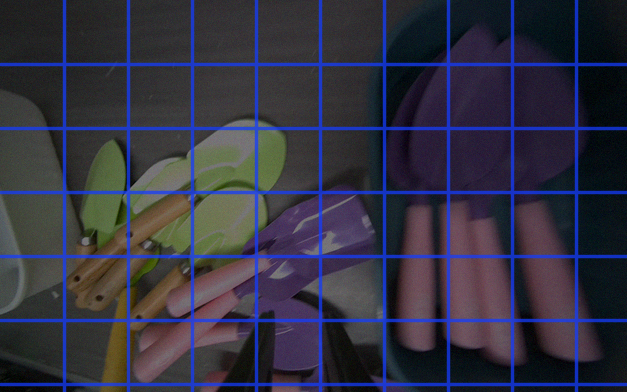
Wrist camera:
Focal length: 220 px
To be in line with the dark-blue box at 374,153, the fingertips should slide 4.4 cm right.
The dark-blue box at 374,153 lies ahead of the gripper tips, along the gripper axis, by 7.3 cm.
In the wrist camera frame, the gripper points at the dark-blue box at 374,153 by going up.
